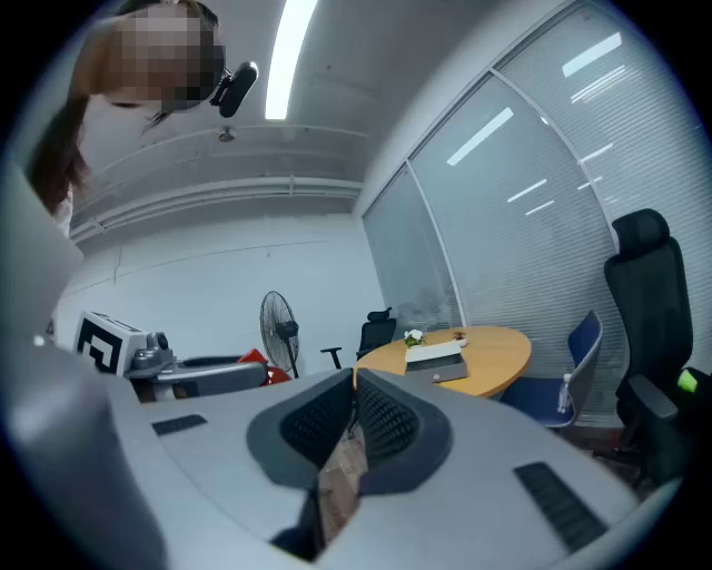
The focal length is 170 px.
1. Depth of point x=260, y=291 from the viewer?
191.6 centimeters
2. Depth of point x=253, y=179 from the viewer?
158.3 centimeters
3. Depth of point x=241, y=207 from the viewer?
206.4 centimeters
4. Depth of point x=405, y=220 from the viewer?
165.5 centimeters
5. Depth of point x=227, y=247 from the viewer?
188.3 centimeters
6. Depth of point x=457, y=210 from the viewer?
112.3 centimeters
